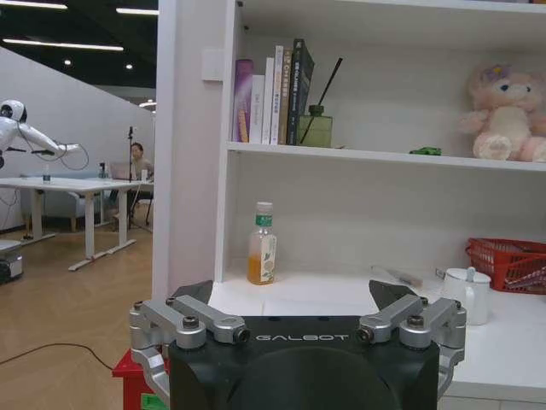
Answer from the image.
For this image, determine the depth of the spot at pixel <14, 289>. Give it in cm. 243.6 centimetres.
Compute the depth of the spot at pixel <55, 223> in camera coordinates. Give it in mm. 4289 millimetres.
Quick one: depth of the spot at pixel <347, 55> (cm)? 98.1 centimetres.
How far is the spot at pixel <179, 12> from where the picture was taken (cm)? 97.5 centimetres.
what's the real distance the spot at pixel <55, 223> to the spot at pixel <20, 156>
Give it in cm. 102.7 centimetres.
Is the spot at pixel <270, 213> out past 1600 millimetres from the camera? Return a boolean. False
